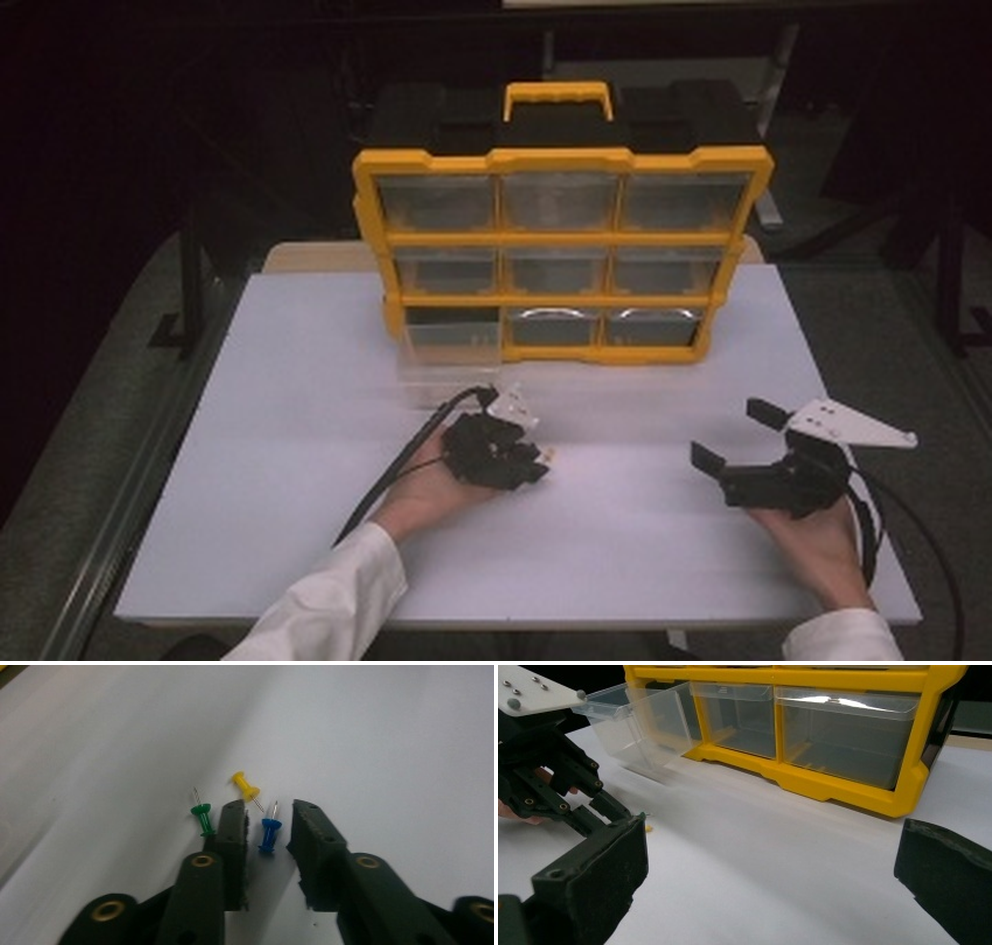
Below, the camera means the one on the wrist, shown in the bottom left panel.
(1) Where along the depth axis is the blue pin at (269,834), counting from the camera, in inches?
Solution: Approximately 4.4 inches.
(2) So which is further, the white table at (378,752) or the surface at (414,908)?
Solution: The white table at (378,752) is farther.
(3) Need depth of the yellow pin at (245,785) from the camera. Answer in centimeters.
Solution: That's 11.9 centimeters.
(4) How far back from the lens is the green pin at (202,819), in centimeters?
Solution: 11.2 centimeters from the camera.
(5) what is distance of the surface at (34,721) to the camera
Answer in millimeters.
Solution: Approximately 130 millimeters.
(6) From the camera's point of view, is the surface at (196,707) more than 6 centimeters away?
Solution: yes
